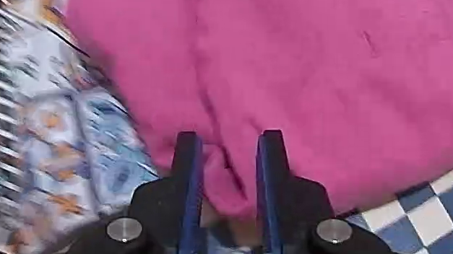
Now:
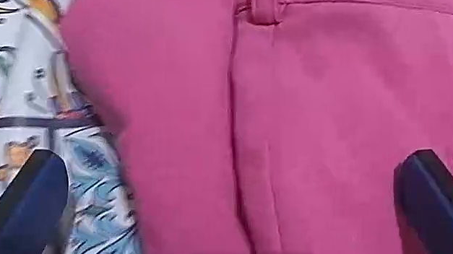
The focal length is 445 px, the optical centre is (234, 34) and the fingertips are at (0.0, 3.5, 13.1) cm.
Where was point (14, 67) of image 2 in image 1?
[37, 67]
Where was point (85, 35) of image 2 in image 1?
[79, 19]
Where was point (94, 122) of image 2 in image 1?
[101, 84]
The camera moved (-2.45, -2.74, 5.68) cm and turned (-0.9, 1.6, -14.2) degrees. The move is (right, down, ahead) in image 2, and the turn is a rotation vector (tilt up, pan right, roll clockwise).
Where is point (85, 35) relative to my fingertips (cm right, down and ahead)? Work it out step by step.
In image 1: (79, 19)
Lens distortion: small
With the camera's turn undone = (79, 19) rotated by (0.9, -1.6, 14.2) degrees = (74, -28)
Disparity in y = -28 - 35 = -63 px
Pixels from centre = -28 - 34 = -62 px
Depth = (focal length * move down - pixels from centre * move ahead) / disparity = (445 * (-2.74) - (-62) * 5.68) / (-63) = (-1219.3 - (-352.16)) / (-63) = -867.14 / (-63) = 13.8 cm
Right of the camera: about -4.8 cm
Down from the camera: about 0.0 cm
From the fingertips = (right, down, depth) - fingertips = (-4.8, 0.0, 13.8) - (0.0, 3.5, 13.1) = (-4.8, -3.5, 0.7) cm
Between the fingers? no
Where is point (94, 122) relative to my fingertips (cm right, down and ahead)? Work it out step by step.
In image 1: (101, 84)
Lens distortion: small
With the camera's turn undone = (101, 84) rotated by (0.9, -1.6, 14.2) degrees = (80, 41)
Disparity in y = 41 - 122 = -81 px
Pixels from centre = 41 - 34 = 7 px
Depth = (focal length * move down - pixels from centre * move ahead) / disparity = (445 * (-2.74) - 7 * 5.68) / (-81) = (-1219.3 - 39.76) / (-81) = -1259.06 / (-81) = 15.5 cm
Right of the camera: about -5.2 cm
Down from the camera: about 3.2 cm
From the fingertips = (right, down, depth) - fingertips = (-5.2, 3.2, 15.5) - (0.0, 3.5, 13.1) = (-5.2, -0.3, 2.4) cm
Between the fingers? no
